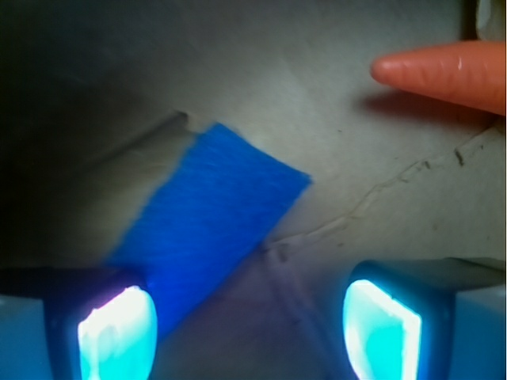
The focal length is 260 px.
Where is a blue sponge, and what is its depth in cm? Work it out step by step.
Location: (230, 191)
Endpoints: (148, 286), (261, 152)
Size in the image = √((261 − 148)² + (286 − 152)²) = 175 px
Real size ≈ 4.7 cm
Depth = focal length × real size ÷ size in the image = 260 × 4.7 ÷ 175 = 7.0 cm
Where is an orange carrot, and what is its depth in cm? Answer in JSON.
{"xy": [462, 73], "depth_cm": 6.3}
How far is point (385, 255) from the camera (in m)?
0.090
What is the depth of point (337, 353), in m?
0.088
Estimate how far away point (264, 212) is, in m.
0.067
